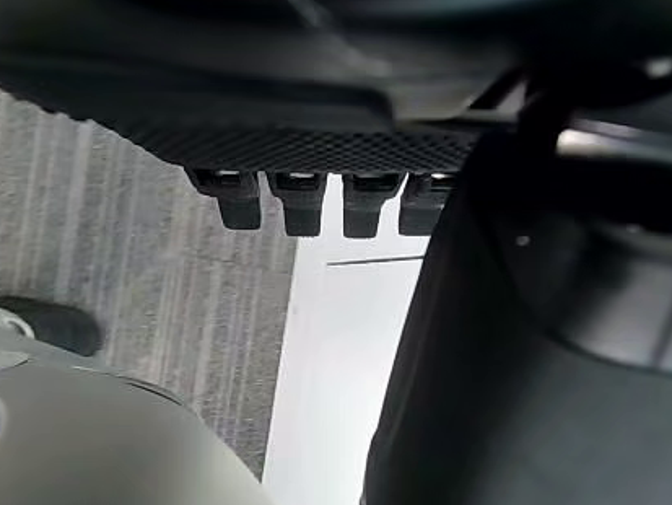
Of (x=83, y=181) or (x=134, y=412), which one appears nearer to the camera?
(x=134, y=412)

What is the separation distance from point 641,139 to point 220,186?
0.08 m

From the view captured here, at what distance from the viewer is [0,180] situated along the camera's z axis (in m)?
0.54

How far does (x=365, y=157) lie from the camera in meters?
0.07

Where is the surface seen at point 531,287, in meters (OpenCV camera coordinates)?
(0.018, 0.003, 0.046)

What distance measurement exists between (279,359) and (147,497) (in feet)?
2.08

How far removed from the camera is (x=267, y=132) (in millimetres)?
68

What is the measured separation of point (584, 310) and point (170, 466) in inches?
2.52

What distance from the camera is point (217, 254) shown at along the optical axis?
64.5 cm

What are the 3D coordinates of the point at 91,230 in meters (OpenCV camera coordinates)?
(-0.286, -0.025, 0.576)

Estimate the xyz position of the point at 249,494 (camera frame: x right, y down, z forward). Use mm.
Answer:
(-15, 42, 83)

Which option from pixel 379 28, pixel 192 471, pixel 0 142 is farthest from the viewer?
pixel 0 142

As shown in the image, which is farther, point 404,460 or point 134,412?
point 134,412

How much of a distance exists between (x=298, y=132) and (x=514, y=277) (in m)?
0.04

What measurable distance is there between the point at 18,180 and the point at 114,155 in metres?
0.10

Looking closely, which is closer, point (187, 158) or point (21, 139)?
point (187, 158)

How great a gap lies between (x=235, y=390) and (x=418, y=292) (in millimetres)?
642

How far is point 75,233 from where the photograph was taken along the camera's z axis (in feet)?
1.86

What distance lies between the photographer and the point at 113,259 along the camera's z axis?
1.925 ft

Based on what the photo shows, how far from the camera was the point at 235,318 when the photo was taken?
0.66 metres

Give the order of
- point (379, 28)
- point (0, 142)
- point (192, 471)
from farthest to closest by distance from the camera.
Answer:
point (0, 142) → point (192, 471) → point (379, 28)

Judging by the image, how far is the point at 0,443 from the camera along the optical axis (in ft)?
0.23

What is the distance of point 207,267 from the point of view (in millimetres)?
640
